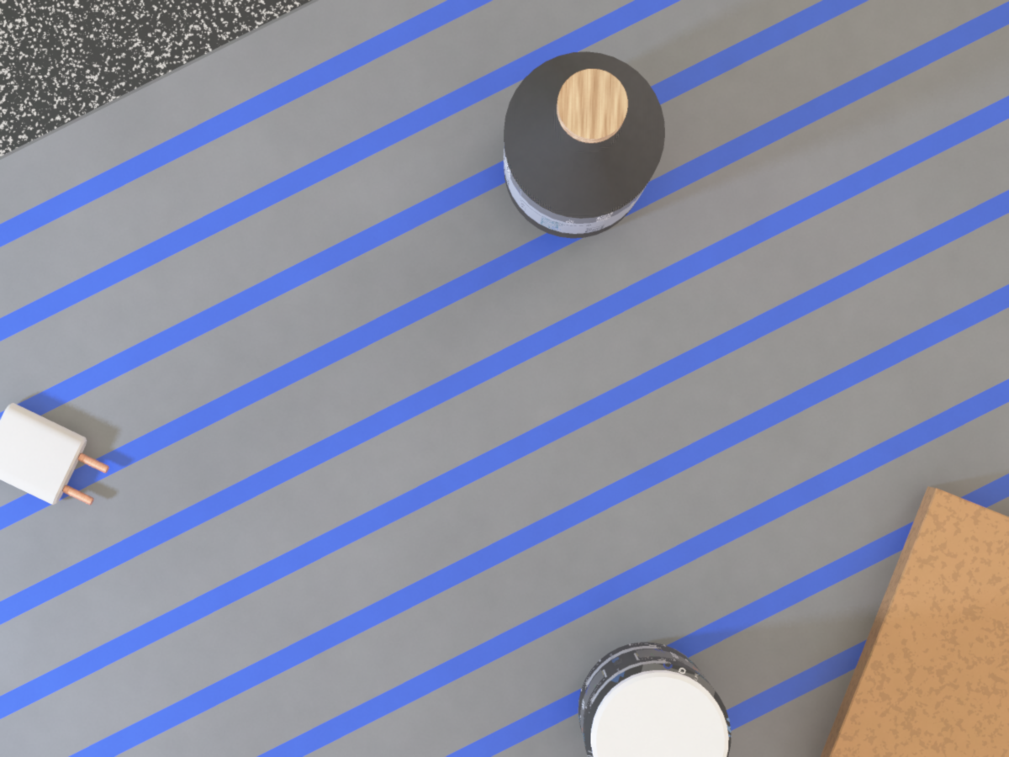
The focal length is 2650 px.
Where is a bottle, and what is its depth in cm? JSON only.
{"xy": [581, 143], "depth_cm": 116.0}
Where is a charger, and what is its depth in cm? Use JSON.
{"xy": [41, 455], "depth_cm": 141.7}
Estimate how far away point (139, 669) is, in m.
1.429
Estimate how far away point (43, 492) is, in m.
1.417
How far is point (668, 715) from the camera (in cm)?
128.6
